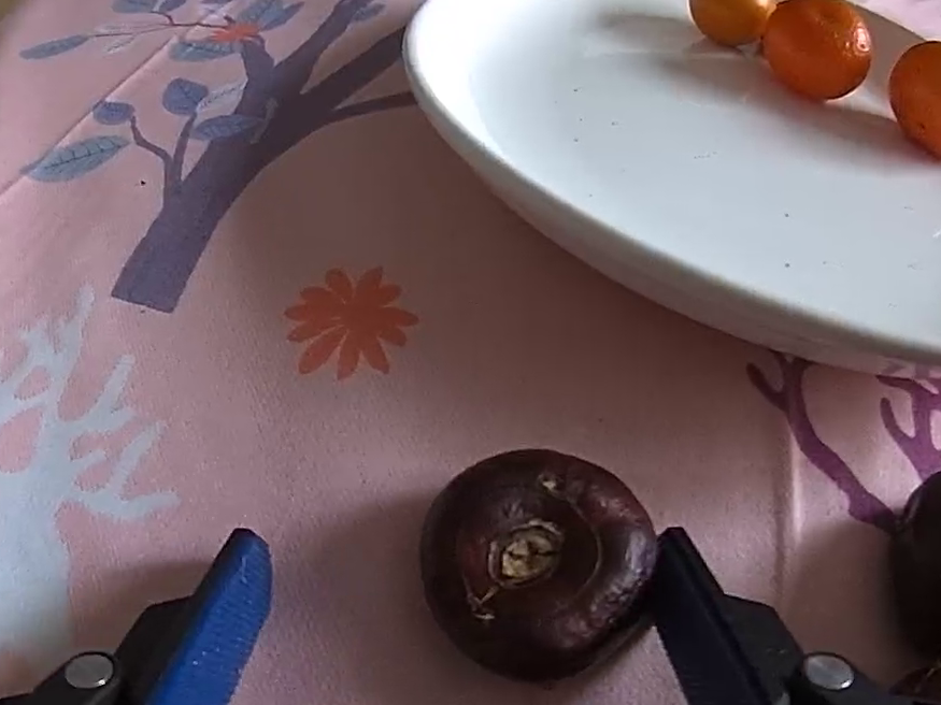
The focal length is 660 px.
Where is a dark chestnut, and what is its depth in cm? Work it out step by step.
Position in the image: (540, 547)
Opposite edges: (421, 544), (645, 584)
Apparent size = √((645 − 421)² + (584 − 544)²) = 228 px
Physical size ≈ 3.8 cm
Depth = focal length × physical size / apparent size = 660 × 3.8 / 228 = 11.0 cm
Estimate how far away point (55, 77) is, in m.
0.252
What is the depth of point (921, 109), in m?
0.189
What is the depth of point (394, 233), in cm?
17.8
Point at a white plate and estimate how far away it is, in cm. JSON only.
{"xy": [773, 217], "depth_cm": 17.5}
